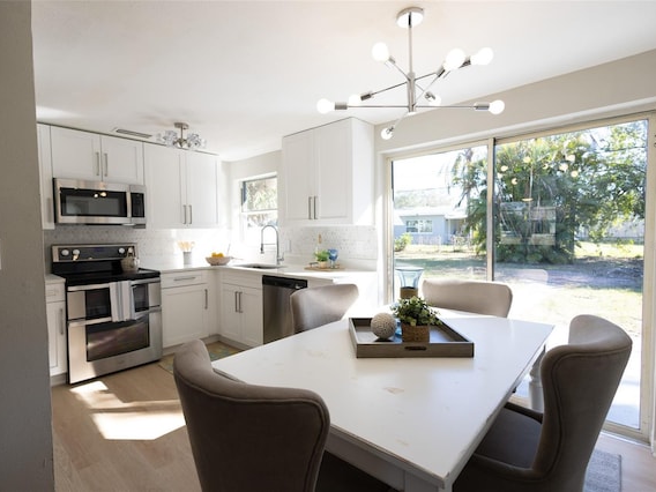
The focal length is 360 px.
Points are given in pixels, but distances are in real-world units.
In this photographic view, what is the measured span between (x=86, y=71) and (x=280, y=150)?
2.20 metres

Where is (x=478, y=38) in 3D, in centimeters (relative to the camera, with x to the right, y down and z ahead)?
(78, -107, 186)

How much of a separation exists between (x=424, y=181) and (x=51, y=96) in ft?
9.60

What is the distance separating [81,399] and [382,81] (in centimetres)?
317

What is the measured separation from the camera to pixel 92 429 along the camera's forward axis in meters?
2.24

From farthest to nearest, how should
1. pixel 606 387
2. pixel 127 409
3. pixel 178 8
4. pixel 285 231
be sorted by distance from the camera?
pixel 285 231, pixel 127 409, pixel 178 8, pixel 606 387

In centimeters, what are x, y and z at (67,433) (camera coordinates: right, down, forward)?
(-163, 117, 219)

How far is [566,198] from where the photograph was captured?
2.41 m

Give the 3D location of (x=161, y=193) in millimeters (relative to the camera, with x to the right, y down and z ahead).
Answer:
(-1789, -562, 3767)

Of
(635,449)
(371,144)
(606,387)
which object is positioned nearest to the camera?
(606,387)

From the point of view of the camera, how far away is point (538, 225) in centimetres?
254

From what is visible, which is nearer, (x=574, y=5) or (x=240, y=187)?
(x=574, y=5)

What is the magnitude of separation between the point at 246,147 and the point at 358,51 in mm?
2364

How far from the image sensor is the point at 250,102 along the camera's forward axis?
269 cm

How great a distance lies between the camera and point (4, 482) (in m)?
1.27

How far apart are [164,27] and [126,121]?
1648 mm

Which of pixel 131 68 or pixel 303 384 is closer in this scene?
pixel 303 384

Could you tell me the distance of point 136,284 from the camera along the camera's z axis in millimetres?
3207

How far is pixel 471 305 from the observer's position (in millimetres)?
2167

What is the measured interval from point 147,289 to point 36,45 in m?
2.08

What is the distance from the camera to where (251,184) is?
467cm

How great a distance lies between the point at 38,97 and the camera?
8.14 feet
